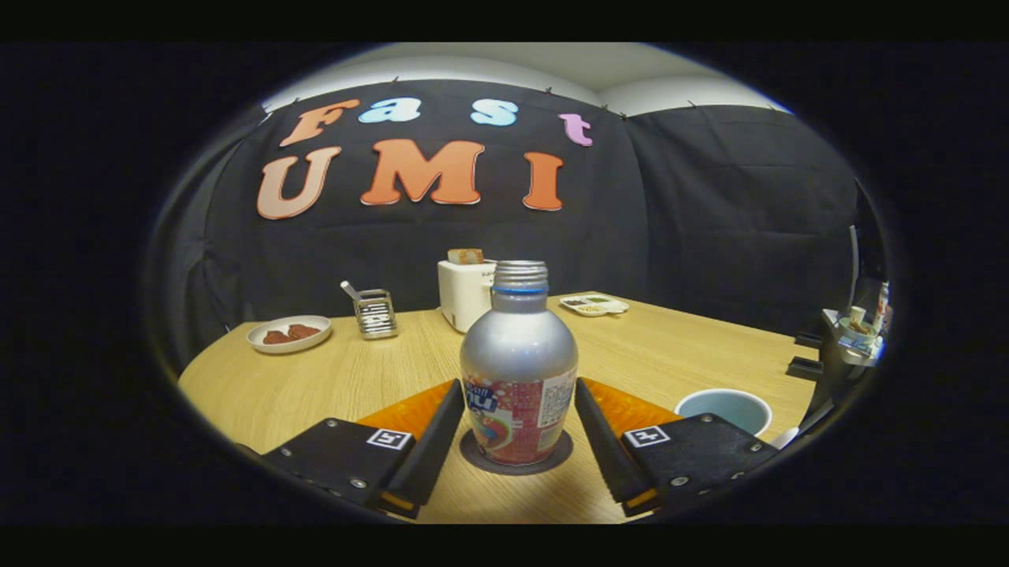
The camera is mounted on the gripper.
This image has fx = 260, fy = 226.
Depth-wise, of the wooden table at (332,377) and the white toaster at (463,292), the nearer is the wooden table.
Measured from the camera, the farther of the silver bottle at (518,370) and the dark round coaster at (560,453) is the dark round coaster.
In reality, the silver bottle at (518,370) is 6.0 centimetres wide.
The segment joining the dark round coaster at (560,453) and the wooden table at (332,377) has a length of 28.6 centimetres.
